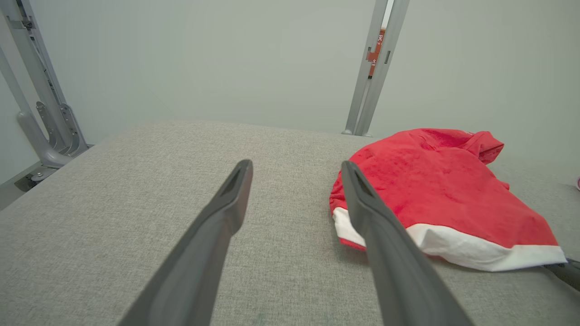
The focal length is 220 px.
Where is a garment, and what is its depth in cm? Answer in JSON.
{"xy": [472, 225], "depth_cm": 20.3}
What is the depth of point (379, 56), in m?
0.628
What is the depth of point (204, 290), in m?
0.061
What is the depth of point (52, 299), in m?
0.156
